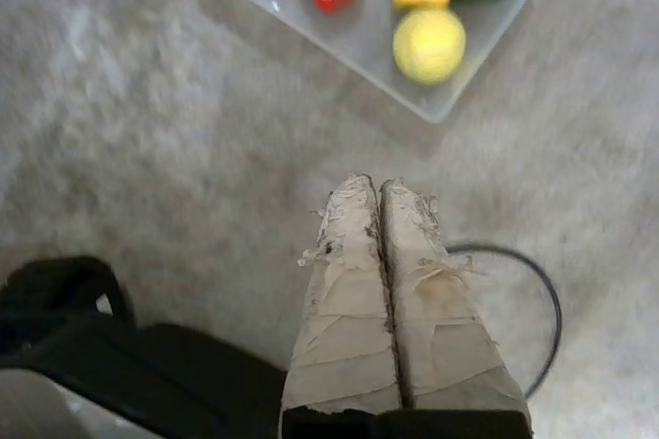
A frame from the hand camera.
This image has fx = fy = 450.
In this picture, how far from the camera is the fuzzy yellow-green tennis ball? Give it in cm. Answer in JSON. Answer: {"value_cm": 38.8}
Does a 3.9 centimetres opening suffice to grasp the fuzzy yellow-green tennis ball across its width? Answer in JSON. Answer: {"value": false}
